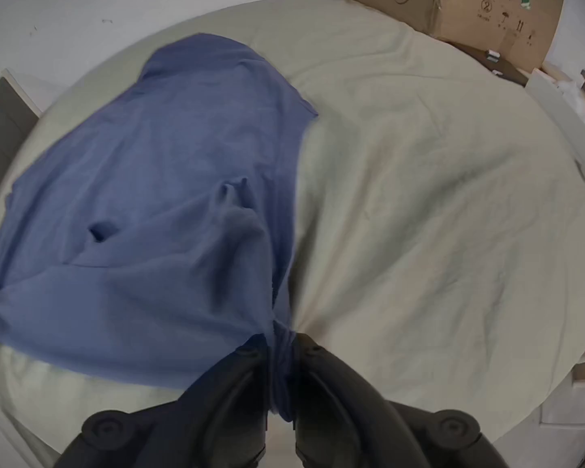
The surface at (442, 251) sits 5.3 inches from the camera.
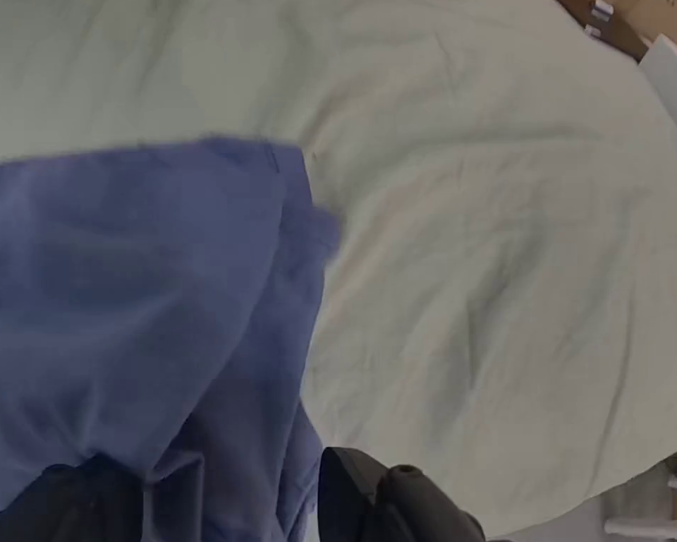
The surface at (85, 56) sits 8.1 inches from the camera.
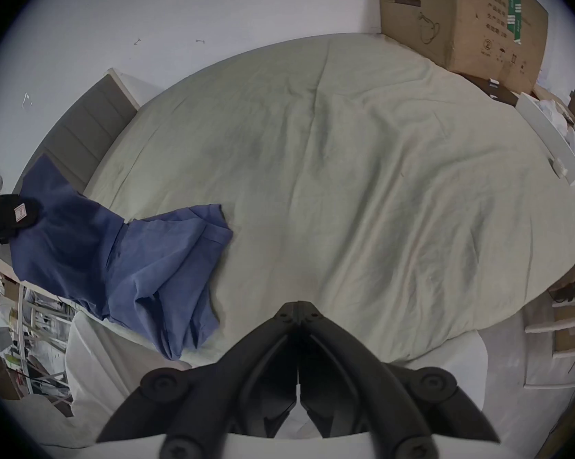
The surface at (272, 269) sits 7.5 inches from the camera.
